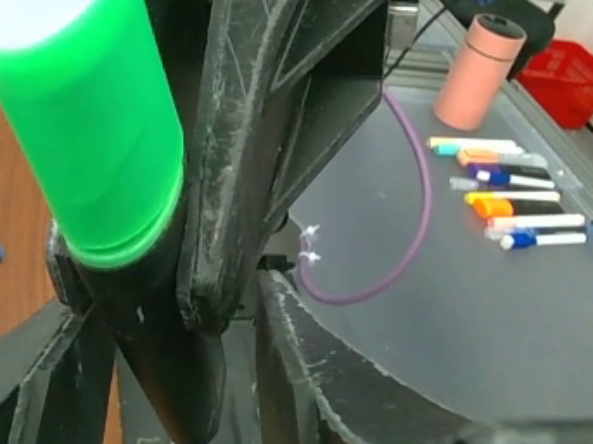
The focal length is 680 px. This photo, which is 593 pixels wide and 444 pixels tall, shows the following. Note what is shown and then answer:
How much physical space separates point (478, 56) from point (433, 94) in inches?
4.77

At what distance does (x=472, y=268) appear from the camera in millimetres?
687

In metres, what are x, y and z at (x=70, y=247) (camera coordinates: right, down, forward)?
(-0.032, 0.004, 0.093)

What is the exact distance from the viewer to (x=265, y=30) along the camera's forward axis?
10.2cm

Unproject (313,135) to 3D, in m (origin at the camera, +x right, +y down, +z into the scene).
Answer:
(0.003, -0.018, 0.141)

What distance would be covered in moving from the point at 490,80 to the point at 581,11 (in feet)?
7.736

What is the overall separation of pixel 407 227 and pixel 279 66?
0.599m

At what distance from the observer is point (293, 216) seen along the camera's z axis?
664 millimetres

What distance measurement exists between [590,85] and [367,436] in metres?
2.872

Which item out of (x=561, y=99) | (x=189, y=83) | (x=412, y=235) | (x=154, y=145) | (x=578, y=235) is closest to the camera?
(x=154, y=145)

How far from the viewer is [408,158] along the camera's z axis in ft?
2.633

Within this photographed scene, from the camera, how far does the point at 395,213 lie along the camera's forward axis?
0.716m

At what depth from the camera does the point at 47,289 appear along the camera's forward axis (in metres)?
0.526

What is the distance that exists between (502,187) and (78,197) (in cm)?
75.6

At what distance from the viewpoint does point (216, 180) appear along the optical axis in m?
0.101

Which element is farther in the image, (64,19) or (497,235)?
(497,235)

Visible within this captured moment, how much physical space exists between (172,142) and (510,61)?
0.806 metres

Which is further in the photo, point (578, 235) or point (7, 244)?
point (578, 235)

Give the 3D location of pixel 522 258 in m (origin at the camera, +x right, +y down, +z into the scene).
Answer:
(0.229, 0.036, 0.722)

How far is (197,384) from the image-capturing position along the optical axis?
0.123 metres

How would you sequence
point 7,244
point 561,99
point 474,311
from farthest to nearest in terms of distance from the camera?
1. point 561,99
2. point 474,311
3. point 7,244

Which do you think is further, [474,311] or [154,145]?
[474,311]

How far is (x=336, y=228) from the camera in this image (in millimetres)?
670
